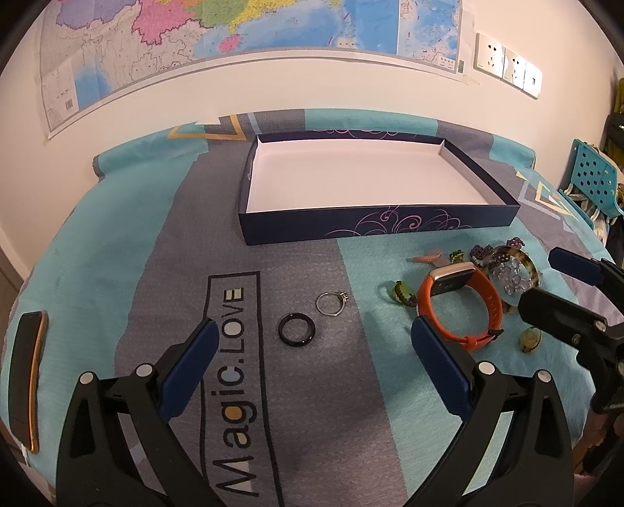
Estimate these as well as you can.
Judging by eye, the point at x=350, y=250 is 7 in from the camera.
Judging by eye, the point at x=205, y=59 is 10 in from the camera.
Judging by eye, the point at x=305, y=245 is 8 in from the camera.
Judging by eye, the point at x=275, y=173 is 11 in from the camera.
Judging by eye, the point at x=442, y=167 is 12 in from the camera.
